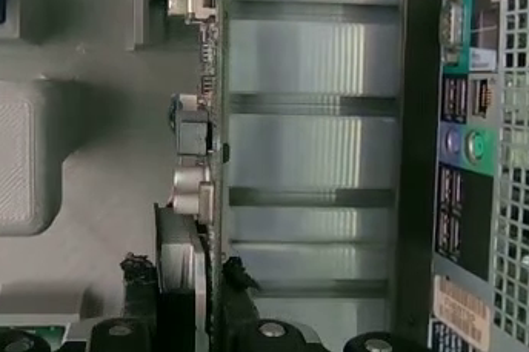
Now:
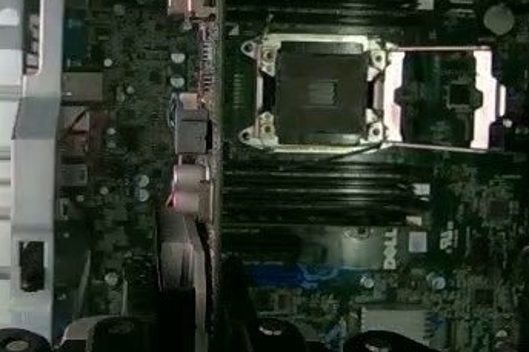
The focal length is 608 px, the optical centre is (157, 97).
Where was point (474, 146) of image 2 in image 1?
out of view
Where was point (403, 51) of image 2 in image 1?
out of view
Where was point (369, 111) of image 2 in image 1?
out of view
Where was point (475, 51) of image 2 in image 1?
out of view
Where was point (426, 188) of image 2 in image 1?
out of view
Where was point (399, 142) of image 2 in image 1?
out of view
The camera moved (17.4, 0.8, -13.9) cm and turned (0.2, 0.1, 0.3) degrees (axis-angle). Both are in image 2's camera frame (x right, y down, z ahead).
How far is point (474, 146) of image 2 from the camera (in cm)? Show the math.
Match in image 1: out of view, so can't triangulate
Depth by eye ≈ 34.5 cm
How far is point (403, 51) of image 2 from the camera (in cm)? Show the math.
Match in image 1: out of view, so can't triangulate
Depth by eye ≈ 37.7 cm
